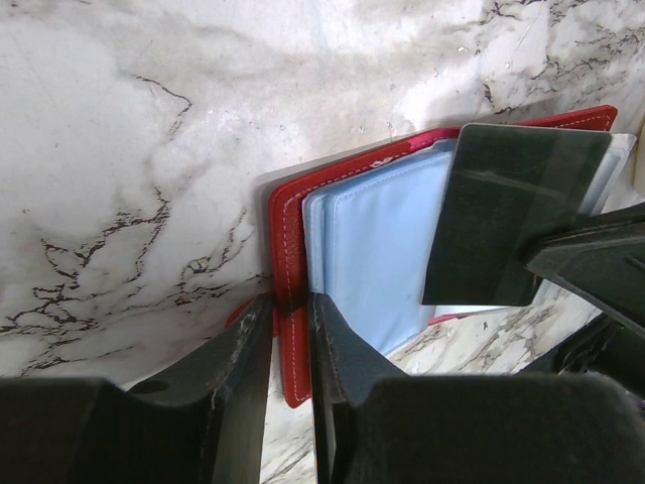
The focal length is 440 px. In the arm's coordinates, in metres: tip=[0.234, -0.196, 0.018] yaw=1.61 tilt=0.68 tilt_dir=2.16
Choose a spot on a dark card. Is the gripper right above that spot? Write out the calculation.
Dark card: pixel (511, 212)
Where the gripper would land: (292, 302)
Error right in the picture ≈ 0.091 m
Error up in the picture ≈ 0.016 m
Picture right, in the arm's axes = (cos(yaw), sin(yaw)) = (cos(1.61), sin(1.61)) = (-0.039, 0.999)
Picture up, in the arm's axes = (-sin(yaw), cos(yaw)) = (-0.999, -0.039)
Move = error right × picture right + error up × picture up = 0.091 × (-0.039, 0.999) + 0.016 × (-0.999, -0.039) = (-0.020, 0.090) m
Goal = tip + move = (0.234, -0.196) + (-0.020, 0.090) = (0.214, -0.106) m
Distance to move = √((-0.020)² + 0.090²) = 0.092 m
Lined up (within 0.02 m)? 0.092 ≥ 0.02, so no
